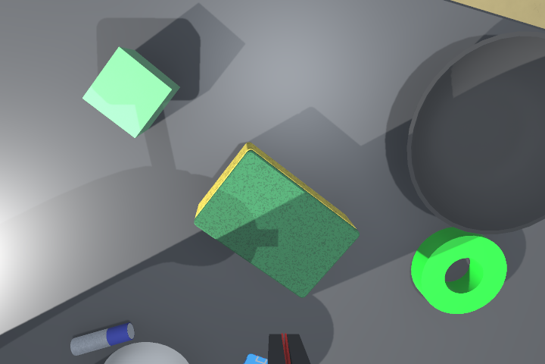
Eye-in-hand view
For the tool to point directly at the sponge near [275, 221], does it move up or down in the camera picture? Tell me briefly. Up in the wrist-cam view.
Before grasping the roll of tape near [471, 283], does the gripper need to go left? no
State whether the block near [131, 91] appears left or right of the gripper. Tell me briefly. Confirmed: left.
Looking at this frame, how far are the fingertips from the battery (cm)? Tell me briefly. approx 22.2 centimetres
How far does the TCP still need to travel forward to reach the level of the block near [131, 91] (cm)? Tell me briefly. About 10.4 centimetres along the axis.
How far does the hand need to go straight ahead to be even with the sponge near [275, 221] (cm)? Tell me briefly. 12.2 centimetres in the pointing direction.
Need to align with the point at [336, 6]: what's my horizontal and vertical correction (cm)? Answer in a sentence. Go 4.5 centimetres right and 17.4 centimetres up.
